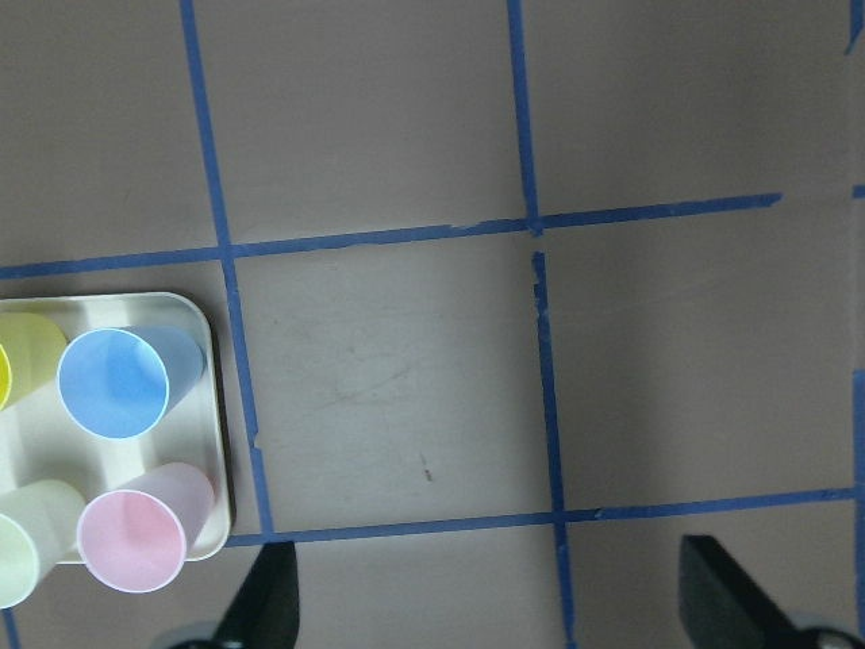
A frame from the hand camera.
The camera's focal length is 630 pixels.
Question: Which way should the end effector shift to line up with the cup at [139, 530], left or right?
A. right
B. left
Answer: B.

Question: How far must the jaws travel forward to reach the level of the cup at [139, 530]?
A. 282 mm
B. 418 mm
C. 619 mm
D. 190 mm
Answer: A.

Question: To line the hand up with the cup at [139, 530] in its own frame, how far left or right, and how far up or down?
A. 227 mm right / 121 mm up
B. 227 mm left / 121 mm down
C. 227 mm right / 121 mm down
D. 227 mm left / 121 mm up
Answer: B.

